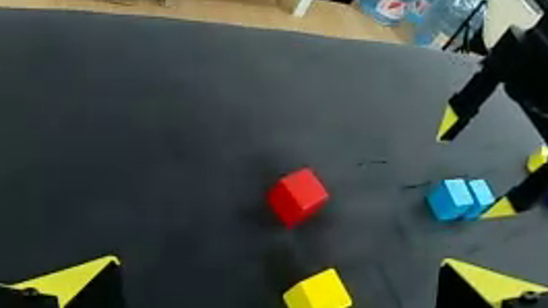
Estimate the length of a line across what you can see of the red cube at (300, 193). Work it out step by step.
Real span: about 4.0 cm
Endpoints: (276, 210), (319, 181)
Apparent span = sqrt((319 - 276)^2 + (210 - 181)^2) = 52 px
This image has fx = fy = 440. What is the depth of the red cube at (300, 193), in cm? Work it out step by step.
Distance = focal length * real span / apparent span = 440 * 4.0 / 52 = 33.8 cm
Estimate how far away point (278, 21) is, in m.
1.845
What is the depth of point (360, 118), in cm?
45.4
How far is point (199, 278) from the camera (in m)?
0.275
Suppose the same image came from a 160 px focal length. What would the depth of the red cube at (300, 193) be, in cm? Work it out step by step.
Distance = focal length * real span / apparent span = 160 * 4.0 / 52 = 12.3 cm
